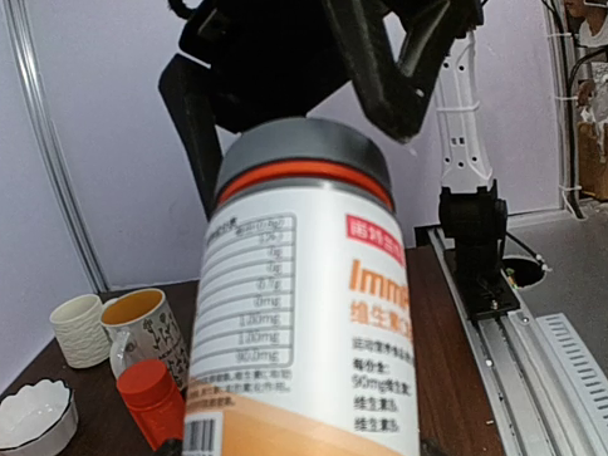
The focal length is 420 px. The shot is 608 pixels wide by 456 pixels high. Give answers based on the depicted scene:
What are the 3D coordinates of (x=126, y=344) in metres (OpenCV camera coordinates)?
(-0.194, 0.126, 0.421)

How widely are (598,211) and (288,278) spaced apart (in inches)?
32.21

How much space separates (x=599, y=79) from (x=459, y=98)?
417 mm

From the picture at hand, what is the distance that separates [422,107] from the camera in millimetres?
102

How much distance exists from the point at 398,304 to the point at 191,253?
817mm

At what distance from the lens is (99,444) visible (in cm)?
41.2

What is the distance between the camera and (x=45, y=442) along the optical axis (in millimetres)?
378

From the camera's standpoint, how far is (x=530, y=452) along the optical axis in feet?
0.961

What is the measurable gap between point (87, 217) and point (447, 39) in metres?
0.918

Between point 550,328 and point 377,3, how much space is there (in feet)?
1.526

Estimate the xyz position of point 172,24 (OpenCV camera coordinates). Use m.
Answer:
(-0.242, -0.381, 0.702)

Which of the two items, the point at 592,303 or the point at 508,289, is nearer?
the point at 592,303

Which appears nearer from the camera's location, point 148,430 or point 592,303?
point 148,430

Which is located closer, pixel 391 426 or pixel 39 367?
pixel 391 426

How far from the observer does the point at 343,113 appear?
0.728 m

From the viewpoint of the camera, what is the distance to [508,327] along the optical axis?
46.1 centimetres

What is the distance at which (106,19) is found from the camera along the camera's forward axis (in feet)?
2.323

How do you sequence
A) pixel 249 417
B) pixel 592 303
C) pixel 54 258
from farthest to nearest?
pixel 54 258, pixel 592 303, pixel 249 417

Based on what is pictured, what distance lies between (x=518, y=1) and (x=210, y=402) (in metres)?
0.792

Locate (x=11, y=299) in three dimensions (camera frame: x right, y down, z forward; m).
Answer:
(-0.537, 0.127, 0.642)

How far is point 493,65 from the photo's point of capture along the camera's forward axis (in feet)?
2.160

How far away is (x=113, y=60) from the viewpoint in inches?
29.03

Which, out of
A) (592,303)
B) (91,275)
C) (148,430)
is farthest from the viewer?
(91,275)
